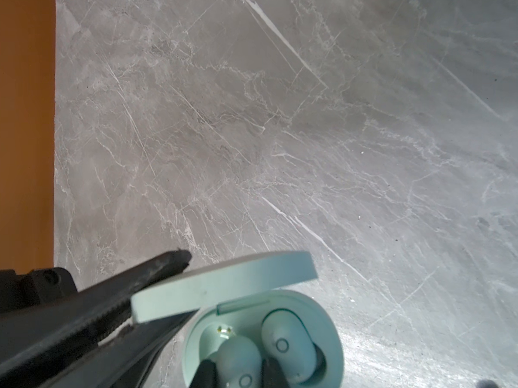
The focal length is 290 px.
<question>Next: overall length of the lid. Reply in plain English.</question>
<answer>My estimate is 5.1 cm.</answer>
<question>What is the Euclidean distance between the open mint charging case near x=334, y=374 and the seated mint earbud near x=286, y=347? Reply in plain English.</question>
<answer>They're about 1.8 cm apart.</answer>
<question>what is distance between the lid near x=223, y=284 and the tilted mint earbud near x=240, y=380
Reply in plain English.</question>
<answer>They're about 3.4 cm apart.</answer>
